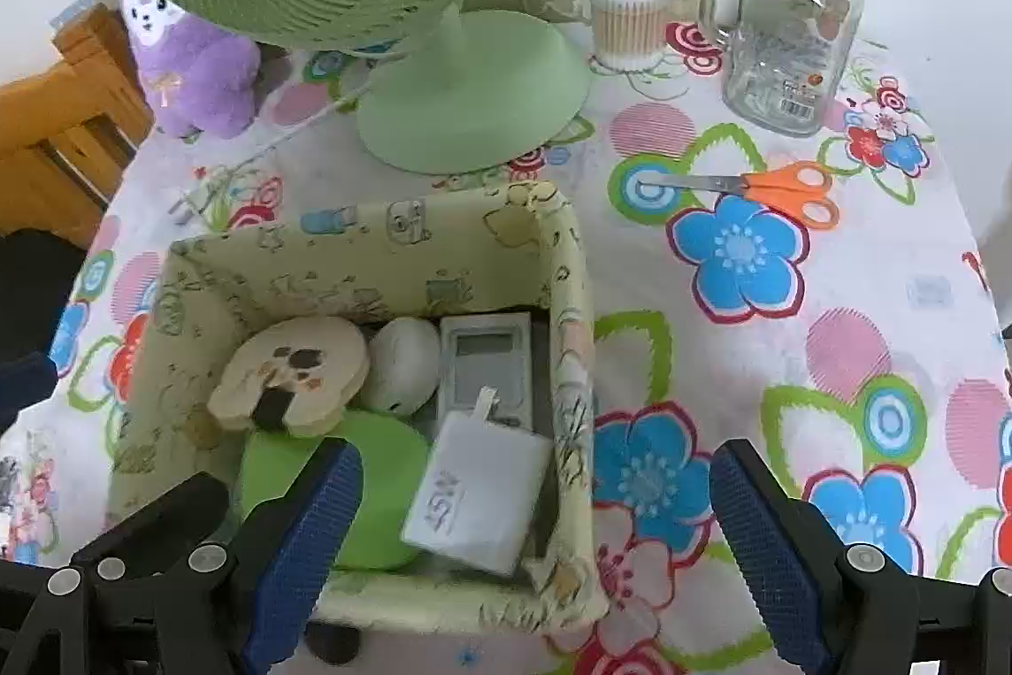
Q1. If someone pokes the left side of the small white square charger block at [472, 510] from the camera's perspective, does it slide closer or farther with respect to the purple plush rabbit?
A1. Farther.

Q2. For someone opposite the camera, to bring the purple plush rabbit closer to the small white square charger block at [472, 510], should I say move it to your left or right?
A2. Left.

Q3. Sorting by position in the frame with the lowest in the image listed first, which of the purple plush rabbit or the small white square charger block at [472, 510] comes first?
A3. The small white square charger block.

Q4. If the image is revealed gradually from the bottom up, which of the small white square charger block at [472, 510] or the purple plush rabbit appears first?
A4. The small white square charger block.

